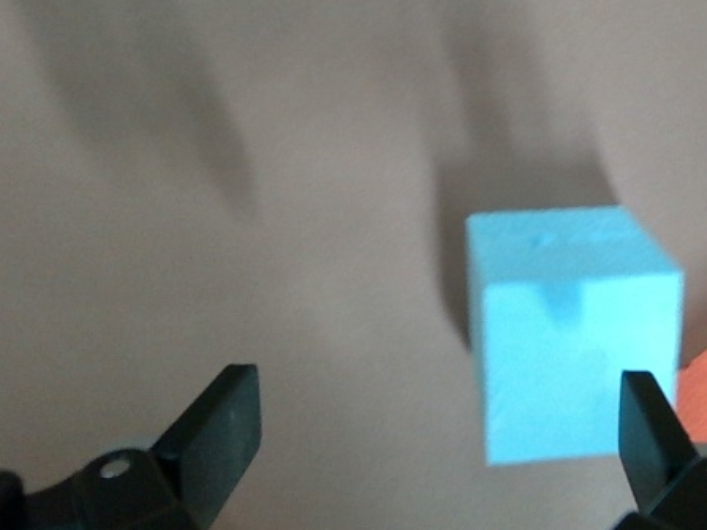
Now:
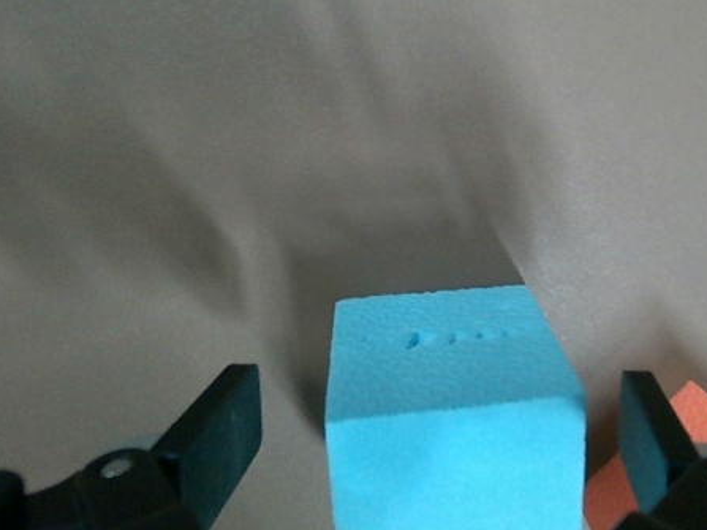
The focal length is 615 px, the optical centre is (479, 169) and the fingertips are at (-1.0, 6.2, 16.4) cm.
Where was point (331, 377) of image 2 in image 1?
[471, 266]
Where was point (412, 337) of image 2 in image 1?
[534, 239]
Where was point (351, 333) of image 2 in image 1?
[484, 236]
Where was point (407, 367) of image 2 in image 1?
[533, 257]
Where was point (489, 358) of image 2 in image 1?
[597, 251]
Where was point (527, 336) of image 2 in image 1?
[626, 238]
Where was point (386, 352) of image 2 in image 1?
[515, 248]
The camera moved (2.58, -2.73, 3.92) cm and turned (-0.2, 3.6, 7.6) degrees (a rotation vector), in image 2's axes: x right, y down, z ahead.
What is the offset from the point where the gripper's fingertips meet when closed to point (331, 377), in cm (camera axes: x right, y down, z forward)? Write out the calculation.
Same point in image 1: (471, 266)
Lens distortion: small
Corrected for the turn = (471, 266) rotated by (0.2, -3.6, -7.6) degrees = (445, 267)
Shift in x = 445 - 331 = 114 px
Pixels from centre = 445 - 479 = -34 px
Depth = (focal length · move right - pixels from centre · move ahead) / shift = (615 · 2.58 - (-34) · 3.92) / 114 = (1586.7 - (-133.28)) / 114 = 1719.98 / 114 = 15.1 cm
Right of the camera = (x - centre x) · depth / focal length = (331 - 479) · 15.1 / 615 = -3.6 cm
Down from the camera = (y - centre y) · depth / focal length = (377 - 169) · 15.1 / 615 = 5.1 cm
Offset = (right, down, depth) - fingertips = (-3.6, 5.1, 15.1) - (-1.0, 6.2, 16.4) = (-2.6, -1.1, -1.3) cm
If I closed now, would that point be between the fingertips? maybe
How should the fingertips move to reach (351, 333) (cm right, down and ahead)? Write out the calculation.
Same point in image 1: (484, 236)
Lens distortion: small
Corrected for the turn = (484, 236) rotated by (0.2, -3.6, -7.6) degrees = (454, 235)
Shift in x = 454 - 351 = 103 px
Pixels from centre = 454 - 479 = -25 px
Depth = (focal length · move right - pixels from centre · move ahead) / shift = (615 · 2.58 - (-25) · 3.92) / 103 = (1586.7 - (-98)) / 103 = 1684.7 / 103 = 16.4 cm
Right of the camera = (x - centre x) · depth / focal length = (351 - 479) · 16.4 / 615 = -3.4 cm
Down from the camera = (y - centre y) · depth / focal length = (333 - 169) · 16.4 / 615 = 4.4 cm
Offset = (right, down, depth) - fingertips = (-3.4, 4.4, 16.4) - (-1.0, 6.2, 16.4) = (-2.4, -1.8, 0.0) cm
If I closed now, would that point be between the fingertips? no
